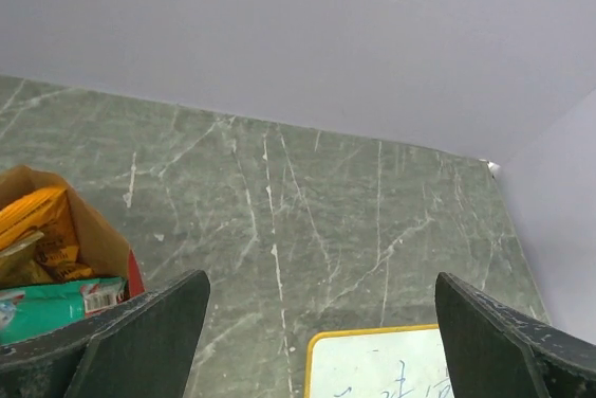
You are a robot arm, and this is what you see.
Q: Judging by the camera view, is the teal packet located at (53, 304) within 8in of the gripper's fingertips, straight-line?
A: no
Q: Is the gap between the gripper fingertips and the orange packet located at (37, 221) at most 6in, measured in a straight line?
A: no
